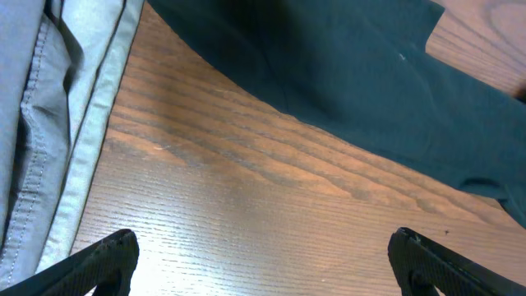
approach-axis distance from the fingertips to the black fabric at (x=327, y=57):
8 inches
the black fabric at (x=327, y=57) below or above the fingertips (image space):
Above
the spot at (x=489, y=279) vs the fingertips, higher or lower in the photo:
Lower
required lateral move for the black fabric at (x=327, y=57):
Right
